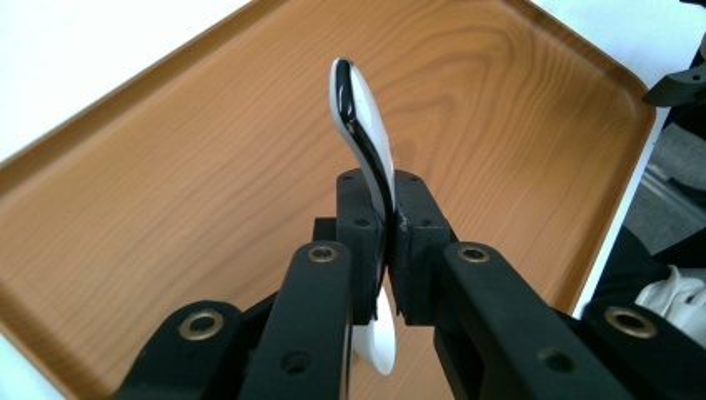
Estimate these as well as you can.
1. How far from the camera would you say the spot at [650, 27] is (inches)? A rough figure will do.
13 in.
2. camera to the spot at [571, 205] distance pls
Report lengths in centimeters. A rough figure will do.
23 cm.
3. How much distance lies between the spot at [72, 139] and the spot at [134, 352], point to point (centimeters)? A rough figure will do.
11 cm.
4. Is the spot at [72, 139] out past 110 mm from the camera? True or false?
True.
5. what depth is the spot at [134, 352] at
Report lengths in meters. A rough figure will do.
0.15 m.
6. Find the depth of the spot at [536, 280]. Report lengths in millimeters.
205 mm.
